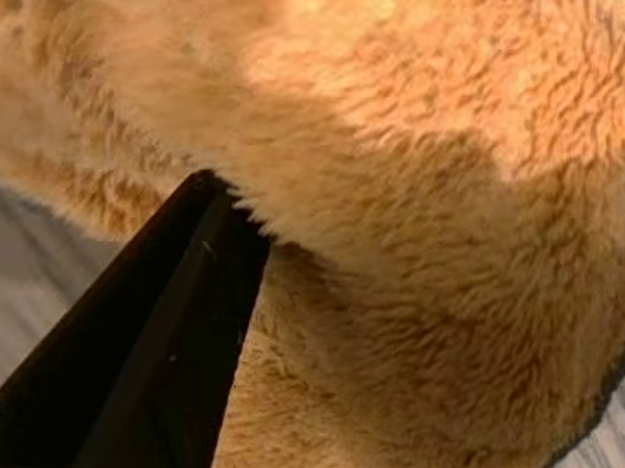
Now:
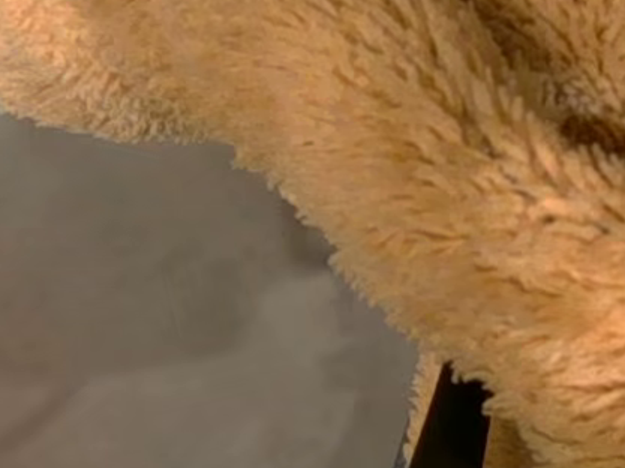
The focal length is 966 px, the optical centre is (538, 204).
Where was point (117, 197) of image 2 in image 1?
out of view
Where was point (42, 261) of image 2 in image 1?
out of view
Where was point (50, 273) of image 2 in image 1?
out of view
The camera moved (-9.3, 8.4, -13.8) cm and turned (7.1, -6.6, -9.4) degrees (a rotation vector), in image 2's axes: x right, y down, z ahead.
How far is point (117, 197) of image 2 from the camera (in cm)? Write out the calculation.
In image 1: out of view, so can't triangulate
Depth ≈ 30.0 cm
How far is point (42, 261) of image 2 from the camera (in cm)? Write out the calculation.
In image 1: out of view, so can't triangulate
Depth ≈ 30.5 cm
